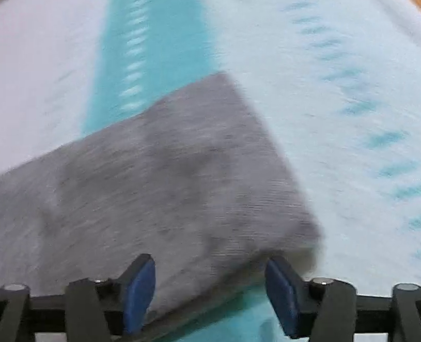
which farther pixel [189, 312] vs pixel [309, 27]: Pixel [309, 27]
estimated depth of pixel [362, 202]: 19 centimeters
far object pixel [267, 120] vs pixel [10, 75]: Pixel [10, 75]
